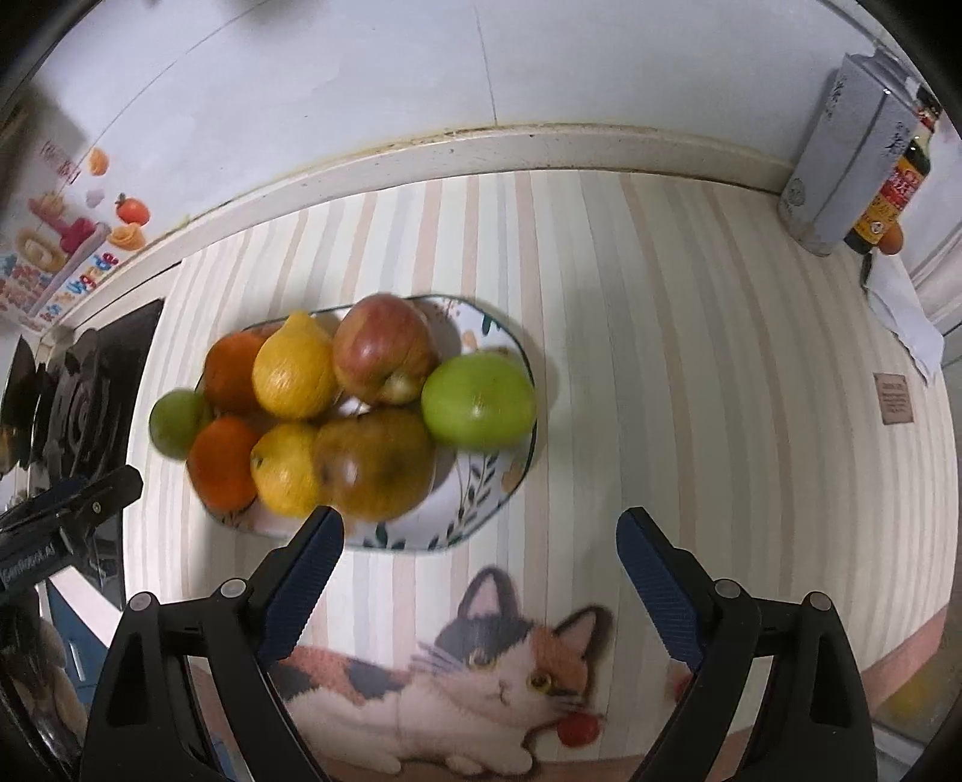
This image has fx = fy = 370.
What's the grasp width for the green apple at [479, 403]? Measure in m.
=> 0.057 meters
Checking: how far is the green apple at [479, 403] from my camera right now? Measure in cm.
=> 17.6 centimeters
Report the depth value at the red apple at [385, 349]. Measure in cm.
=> 18.9 centimeters
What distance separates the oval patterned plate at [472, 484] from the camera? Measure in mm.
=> 216 millimeters
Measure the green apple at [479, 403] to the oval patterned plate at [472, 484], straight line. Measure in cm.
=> 6.2 centimeters
